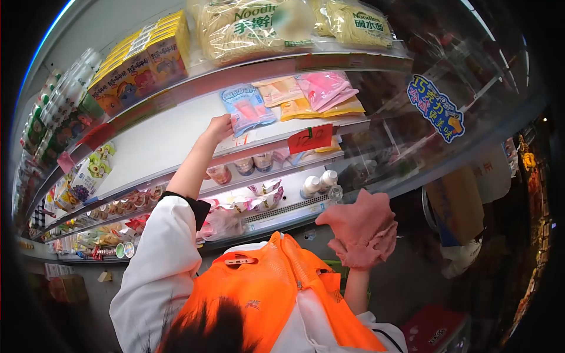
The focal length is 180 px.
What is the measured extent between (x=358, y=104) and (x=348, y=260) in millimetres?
476

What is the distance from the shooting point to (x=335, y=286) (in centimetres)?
43.7

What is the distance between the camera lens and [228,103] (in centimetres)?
54.2

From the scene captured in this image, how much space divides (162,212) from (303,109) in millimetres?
487

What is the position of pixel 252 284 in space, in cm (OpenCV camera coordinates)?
(-6.1, 20.1, 28.8)

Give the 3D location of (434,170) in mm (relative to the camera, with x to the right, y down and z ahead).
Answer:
(448, -15, 405)

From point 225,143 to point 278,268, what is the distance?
14.86 inches

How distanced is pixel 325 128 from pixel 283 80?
0.724ft

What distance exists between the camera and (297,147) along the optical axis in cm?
57.5

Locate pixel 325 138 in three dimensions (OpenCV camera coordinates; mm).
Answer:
(132, -123, 575)

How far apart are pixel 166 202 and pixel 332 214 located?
327 millimetres

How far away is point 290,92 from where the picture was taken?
54.9 centimetres

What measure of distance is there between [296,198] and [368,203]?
0.74m

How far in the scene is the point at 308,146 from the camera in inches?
22.96

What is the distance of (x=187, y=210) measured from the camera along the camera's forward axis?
0.933ft

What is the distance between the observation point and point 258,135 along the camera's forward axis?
0.54 meters

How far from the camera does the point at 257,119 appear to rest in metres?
0.53

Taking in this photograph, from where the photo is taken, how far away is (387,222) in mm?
345
